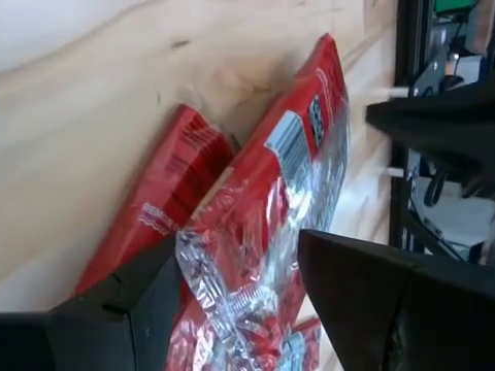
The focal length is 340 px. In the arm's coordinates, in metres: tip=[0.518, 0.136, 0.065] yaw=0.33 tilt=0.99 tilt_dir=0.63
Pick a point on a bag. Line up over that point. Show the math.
Bag: at (289, 155)
Spot straight below the gripper: (156, 232)
Offset right in the picture ≈ 0.060 m
Offset up in the picture ≈ 0.030 m
Picture right, in the arm's axes = (cos(yaw), sin(yaw)) = (cos(0.33), sin(0.33)) = (0.946, 0.324)
Picture up, in the arm's axes = (-sin(yaw), cos(yaw)) = (-0.324, 0.946)
Move = offset right × picture right + offset up × picture up = 0.060 × (0.946, 0.324) + 0.030 × (-0.324, 0.946) = (0.047, 0.048) m
Goal = tip + move = (0.518, 0.136) + (0.047, 0.048) = (0.565, 0.184) m
Length of the move = √(0.047² + 0.048²) = 0.067 m
Lined up already (within 0.02 m)? 0.067 ≥ 0.02, so no
